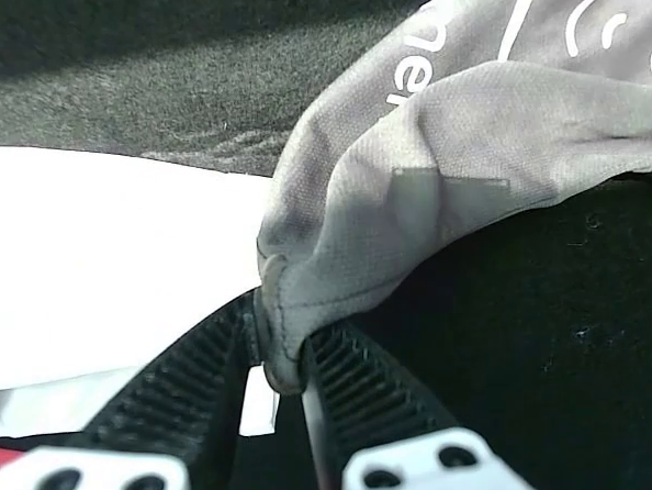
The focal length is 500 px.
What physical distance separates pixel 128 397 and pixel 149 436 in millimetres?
12

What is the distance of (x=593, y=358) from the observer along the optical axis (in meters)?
0.244

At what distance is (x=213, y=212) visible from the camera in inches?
8.03

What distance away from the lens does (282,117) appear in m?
0.195

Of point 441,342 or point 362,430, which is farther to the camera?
point 441,342

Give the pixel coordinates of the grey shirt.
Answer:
(440,121)

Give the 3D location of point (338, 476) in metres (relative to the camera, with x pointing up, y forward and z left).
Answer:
(-0.036, 0.080, -0.002)

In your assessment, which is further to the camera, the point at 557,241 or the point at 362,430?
the point at 557,241

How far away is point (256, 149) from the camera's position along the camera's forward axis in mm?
200

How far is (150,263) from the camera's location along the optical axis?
0.702 ft

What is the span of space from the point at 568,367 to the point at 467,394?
0.050 metres

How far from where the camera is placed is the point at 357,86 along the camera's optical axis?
155mm

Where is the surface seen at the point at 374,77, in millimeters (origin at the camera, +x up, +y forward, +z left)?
(52, 155, -15)

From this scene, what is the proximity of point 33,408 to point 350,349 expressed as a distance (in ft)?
0.656

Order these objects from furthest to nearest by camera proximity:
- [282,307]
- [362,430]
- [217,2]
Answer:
[217,2] > [282,307] > [362,430]

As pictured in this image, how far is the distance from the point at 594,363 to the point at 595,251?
2.35 inches

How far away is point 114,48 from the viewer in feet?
0.596

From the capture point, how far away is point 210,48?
184mm
